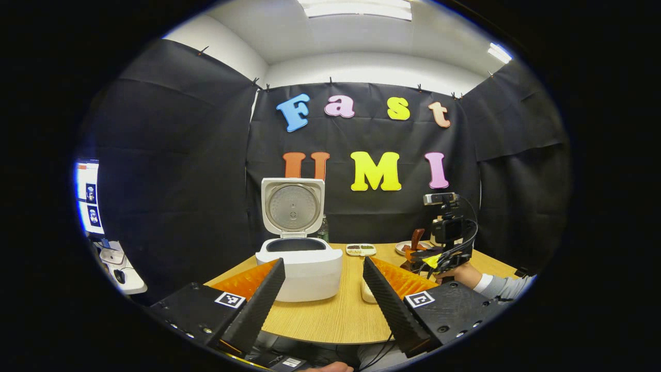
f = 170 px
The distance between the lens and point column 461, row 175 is 88.9 cm.
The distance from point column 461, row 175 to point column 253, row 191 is 145.0 cm.
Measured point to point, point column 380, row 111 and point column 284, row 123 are 69.1 cm apart.
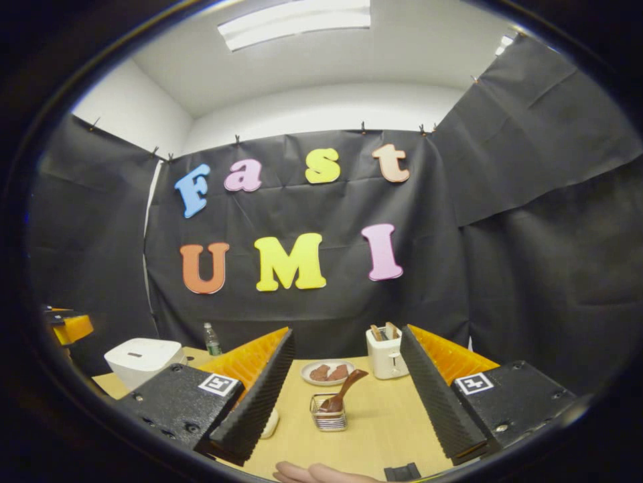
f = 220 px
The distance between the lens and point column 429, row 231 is 102.3 cm.
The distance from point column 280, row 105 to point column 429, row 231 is 214.3 cm.
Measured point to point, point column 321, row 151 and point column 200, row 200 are 82.7 cm apart.
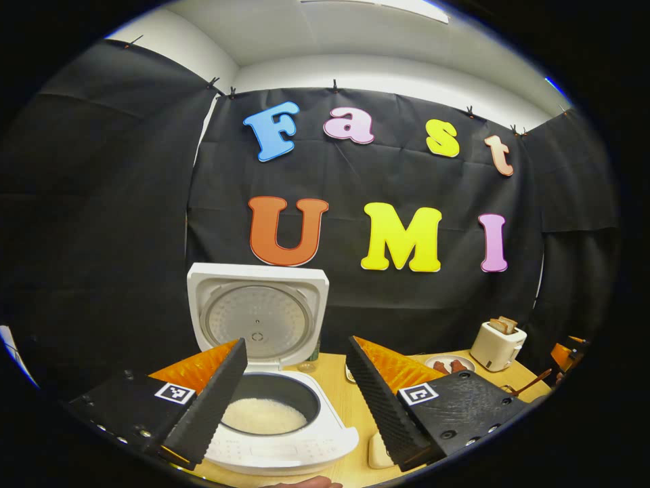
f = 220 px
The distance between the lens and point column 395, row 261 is 78.9 cm.
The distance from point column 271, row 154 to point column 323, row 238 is 44.9 cm.
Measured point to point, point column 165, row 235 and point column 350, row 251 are 70.3 cm apart.
